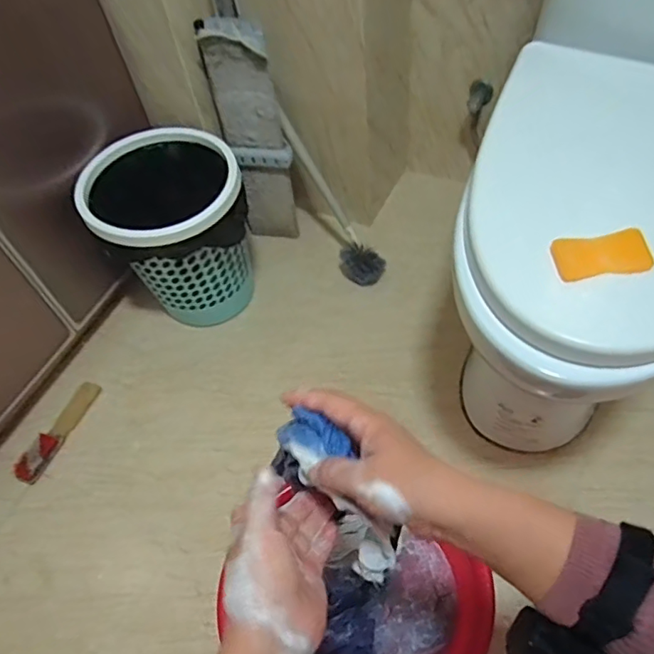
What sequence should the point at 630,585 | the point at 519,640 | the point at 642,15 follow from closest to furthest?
the point at 630,585, the point at 519,640, the point at 642,15

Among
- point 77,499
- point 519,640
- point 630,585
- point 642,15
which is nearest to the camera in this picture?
point 630,585

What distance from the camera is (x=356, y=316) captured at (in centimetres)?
111.1

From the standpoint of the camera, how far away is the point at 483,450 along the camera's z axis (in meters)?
0.878

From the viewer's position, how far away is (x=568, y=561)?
28.6 centimetres

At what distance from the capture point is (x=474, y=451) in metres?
0.878

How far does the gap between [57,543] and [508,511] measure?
2.756ft

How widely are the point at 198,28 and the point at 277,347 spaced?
0.532 metres

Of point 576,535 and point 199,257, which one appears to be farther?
point 199,257

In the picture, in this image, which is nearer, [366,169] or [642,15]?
[642,15]

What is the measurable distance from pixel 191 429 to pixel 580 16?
0.905 meters

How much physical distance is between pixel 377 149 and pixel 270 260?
0.315 meters

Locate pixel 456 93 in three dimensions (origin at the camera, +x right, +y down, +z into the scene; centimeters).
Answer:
(26.9, -45.0, 115.5)

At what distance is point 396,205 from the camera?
4.362ft

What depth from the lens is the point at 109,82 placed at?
1.367m

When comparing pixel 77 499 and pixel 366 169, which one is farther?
pixel 366 169

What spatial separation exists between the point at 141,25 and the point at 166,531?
83.3 cm

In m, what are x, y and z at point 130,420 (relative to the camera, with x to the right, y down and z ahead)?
(-0.360, 0.185, 1.002)

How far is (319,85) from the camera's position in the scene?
109.2 cm

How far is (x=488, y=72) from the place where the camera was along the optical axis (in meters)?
1.111

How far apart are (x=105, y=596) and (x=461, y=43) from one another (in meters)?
1.175

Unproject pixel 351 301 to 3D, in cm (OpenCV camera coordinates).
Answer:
(5.6, -4.0, 113.9)

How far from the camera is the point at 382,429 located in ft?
1.175
